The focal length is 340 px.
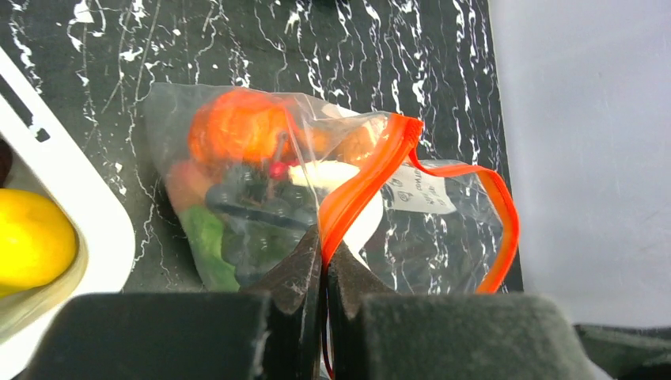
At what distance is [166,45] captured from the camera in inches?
13.64

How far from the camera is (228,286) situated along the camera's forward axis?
0.280 meters

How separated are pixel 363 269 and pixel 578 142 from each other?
0.677 metres

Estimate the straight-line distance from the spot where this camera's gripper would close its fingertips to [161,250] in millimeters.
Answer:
244

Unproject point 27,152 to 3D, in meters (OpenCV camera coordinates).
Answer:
(-0.151, -0.020, 0.169)

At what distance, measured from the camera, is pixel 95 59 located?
312 millimetres

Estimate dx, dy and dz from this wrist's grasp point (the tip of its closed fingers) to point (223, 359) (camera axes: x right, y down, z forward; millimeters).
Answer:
(-9, -2, -114)

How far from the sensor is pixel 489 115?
651 mm

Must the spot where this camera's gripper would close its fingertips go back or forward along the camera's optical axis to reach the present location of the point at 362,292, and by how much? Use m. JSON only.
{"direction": "back", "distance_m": 0.069}

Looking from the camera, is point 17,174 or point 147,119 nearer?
point 17,174

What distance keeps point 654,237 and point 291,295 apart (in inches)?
27.03

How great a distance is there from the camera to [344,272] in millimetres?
94

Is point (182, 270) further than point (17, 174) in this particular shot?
Yes

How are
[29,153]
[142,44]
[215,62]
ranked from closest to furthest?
1. [29,153]
2. [142,44]
3. [215,62]

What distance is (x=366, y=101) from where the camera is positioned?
0.486m

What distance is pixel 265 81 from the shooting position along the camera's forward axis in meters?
0.404

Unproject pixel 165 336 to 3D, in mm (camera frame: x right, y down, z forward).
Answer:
(-15, 13, 32)

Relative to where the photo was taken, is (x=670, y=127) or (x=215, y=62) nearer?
(x=215, y=62)

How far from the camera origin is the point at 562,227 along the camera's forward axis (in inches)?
24.95

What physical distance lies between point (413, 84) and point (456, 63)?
5.14 inches

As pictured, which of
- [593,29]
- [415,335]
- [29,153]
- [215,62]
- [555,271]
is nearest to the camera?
[415,335]

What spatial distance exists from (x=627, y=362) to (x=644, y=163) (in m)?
0.462

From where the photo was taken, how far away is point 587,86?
1.925 ft

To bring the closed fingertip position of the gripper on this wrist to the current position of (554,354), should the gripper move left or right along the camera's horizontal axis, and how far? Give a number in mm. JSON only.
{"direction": "right", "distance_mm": 22}

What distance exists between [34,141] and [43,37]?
0.625 ft

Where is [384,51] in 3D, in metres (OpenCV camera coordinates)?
(0.082, -0.213, 0.513)

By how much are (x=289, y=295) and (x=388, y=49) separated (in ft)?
1.677
